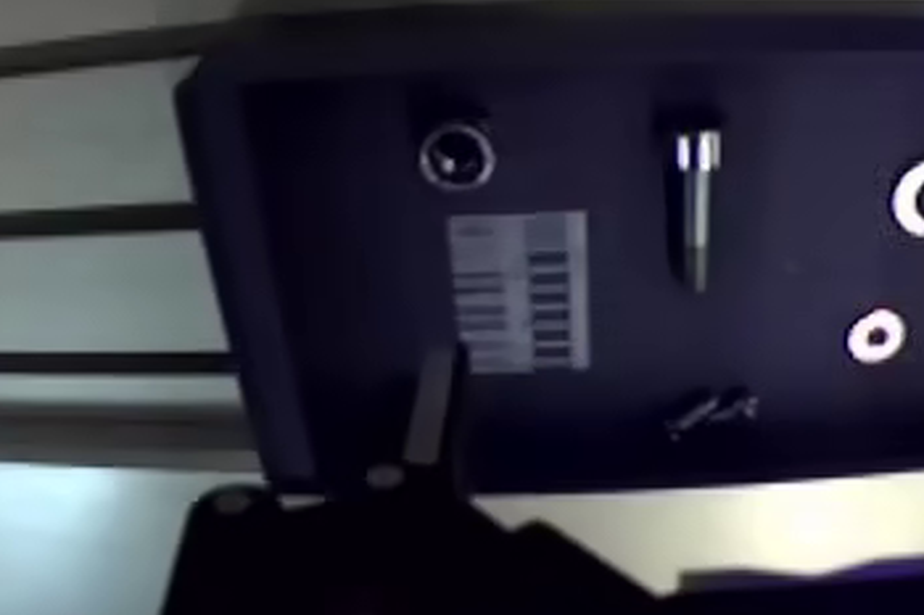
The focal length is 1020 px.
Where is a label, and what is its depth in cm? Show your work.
Position in the image: (518, 270)
Opposite edges: (456, 295), (588, 291)
Apparent span = sqrt((588 - 456)**2 + (295 - 291)**2) = 132 px
Physical span ~ 3.5 cm
Distance from the camera = focal length * physical span / apparent span = 1020 * 3.5 / 132 = 27.0 cm
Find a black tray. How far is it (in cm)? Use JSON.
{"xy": [840, 93], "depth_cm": 24.4}
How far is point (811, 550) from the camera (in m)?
0.319
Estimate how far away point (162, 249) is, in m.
0.275
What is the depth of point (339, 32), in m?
0.239
